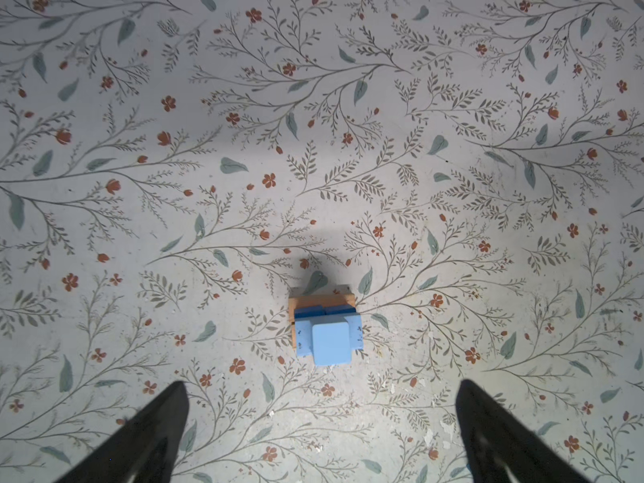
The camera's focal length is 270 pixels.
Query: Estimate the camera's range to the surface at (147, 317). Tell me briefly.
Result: 11.7 inches.
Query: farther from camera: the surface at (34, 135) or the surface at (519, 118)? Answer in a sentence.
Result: My answer is the surface at (519, 118).
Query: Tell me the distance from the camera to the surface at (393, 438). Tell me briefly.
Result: Close to 12.4 inches.
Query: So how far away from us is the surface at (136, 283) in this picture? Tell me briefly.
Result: Roughly 11.8 inches from the viewpoint.
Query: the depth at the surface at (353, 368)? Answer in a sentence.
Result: It's 12.5 inches away.
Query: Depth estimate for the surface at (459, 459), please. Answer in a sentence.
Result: It's roughly 12.6 inches from the lens.
